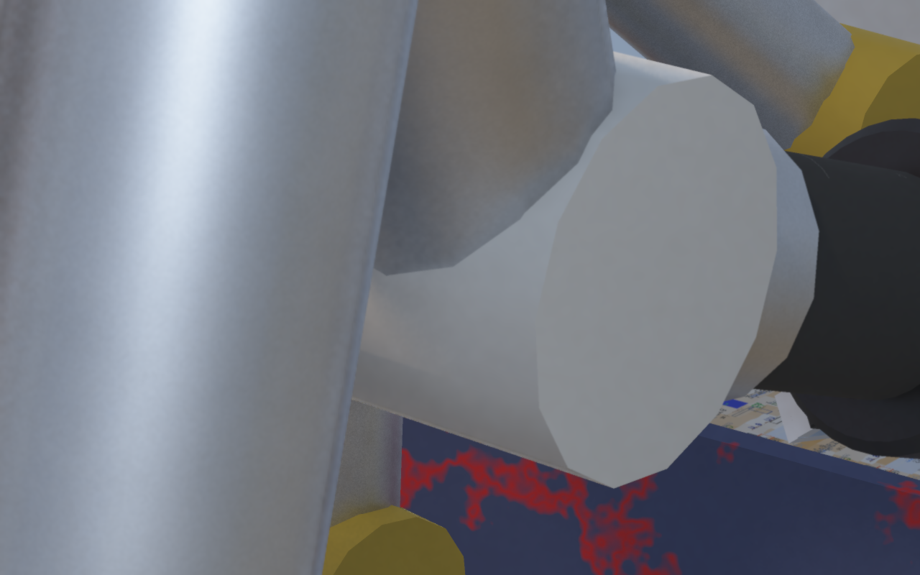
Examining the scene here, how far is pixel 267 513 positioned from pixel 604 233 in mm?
147

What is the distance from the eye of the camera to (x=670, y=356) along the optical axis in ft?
2.094

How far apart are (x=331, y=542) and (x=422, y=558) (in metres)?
0.035

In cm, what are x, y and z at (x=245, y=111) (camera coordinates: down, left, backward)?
(-2.6, 3.2, -46.1)

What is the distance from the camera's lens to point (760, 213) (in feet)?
2.142

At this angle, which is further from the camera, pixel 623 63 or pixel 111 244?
pixel 623 63

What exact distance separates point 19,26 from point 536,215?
152 millimetres

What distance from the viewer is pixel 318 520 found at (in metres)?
0.493

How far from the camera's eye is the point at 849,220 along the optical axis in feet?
2.288

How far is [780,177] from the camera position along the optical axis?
678 mm

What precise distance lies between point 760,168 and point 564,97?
8.1 cm

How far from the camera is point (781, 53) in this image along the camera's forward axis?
104.3 centimetres

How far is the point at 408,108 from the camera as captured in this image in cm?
56.5

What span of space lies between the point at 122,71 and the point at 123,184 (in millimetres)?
17

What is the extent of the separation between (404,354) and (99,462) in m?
0.160

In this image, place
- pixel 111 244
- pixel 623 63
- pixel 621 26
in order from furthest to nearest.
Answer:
pixel 621 26 → pixel 623 63 → pixel 111 244

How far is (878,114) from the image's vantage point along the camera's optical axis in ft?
3.441

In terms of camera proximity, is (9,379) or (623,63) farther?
(623,63)

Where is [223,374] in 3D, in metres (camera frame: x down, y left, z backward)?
(0.013, 0.036, -0.470)

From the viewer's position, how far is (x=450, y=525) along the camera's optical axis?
4.751 ft

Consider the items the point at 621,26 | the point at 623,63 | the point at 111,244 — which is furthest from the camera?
the point at 621,26

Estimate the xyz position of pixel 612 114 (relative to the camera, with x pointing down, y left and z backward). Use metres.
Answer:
(-0.034, -0.030, -0.605)
